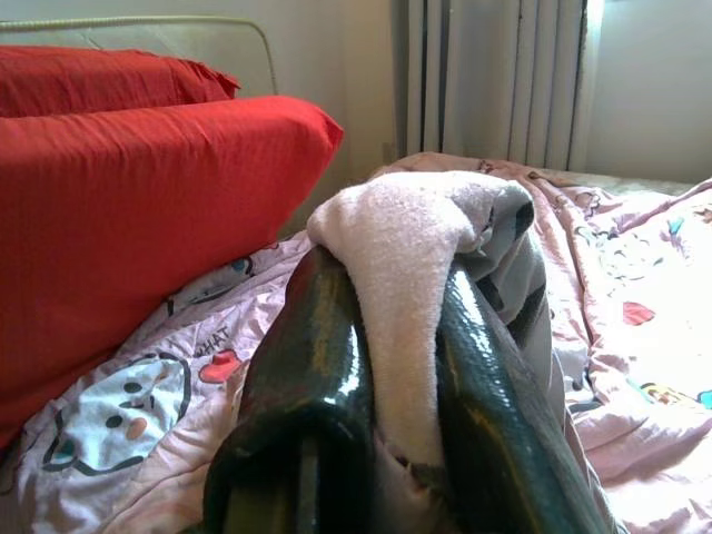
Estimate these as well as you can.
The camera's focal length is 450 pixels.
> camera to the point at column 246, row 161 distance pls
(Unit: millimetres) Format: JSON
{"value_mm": 678}
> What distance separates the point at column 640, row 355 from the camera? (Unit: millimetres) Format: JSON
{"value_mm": 658}
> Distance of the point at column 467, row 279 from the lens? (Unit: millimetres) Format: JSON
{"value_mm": 67}
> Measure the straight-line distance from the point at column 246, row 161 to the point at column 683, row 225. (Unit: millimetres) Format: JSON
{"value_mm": 906}
